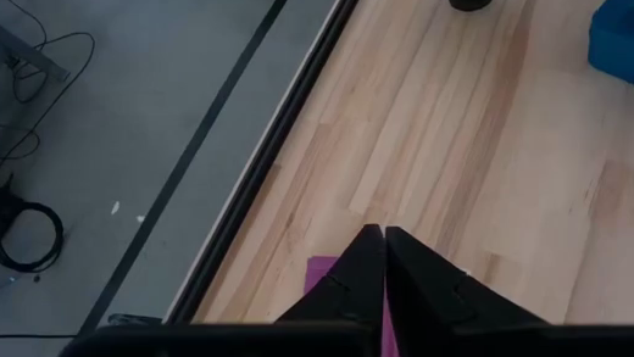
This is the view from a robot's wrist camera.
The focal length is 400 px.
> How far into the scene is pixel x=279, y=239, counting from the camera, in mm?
506 mm
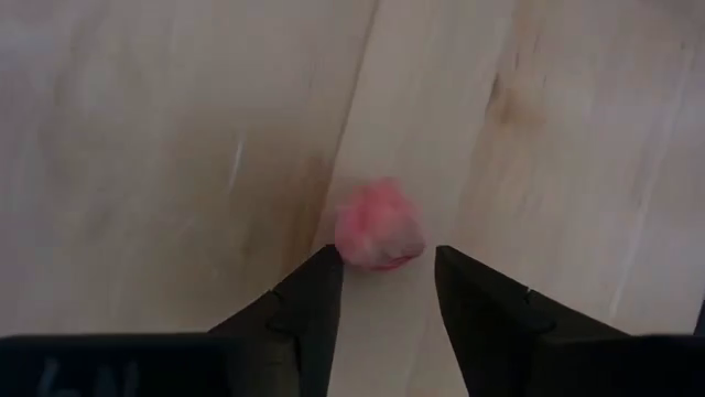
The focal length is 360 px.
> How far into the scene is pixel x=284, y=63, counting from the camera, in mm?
98 mm
